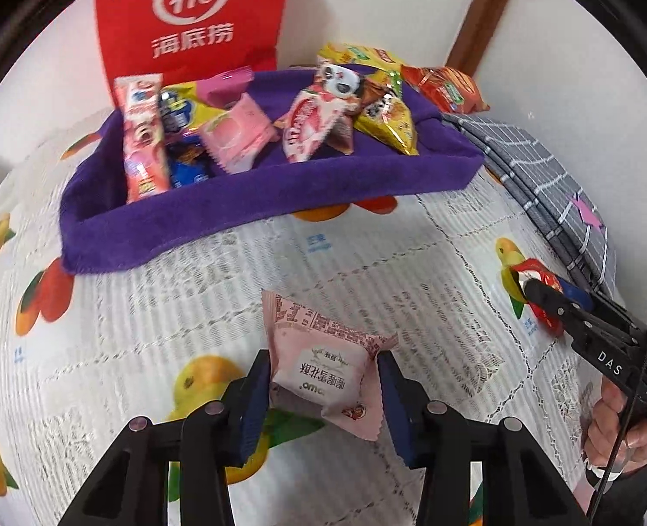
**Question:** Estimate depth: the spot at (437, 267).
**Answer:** I'd say 0.170 metres.

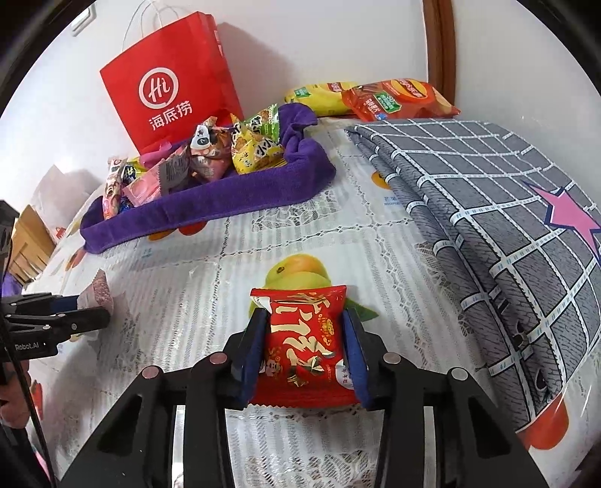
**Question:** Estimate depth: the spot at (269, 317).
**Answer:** I'd say 0.109 metres.

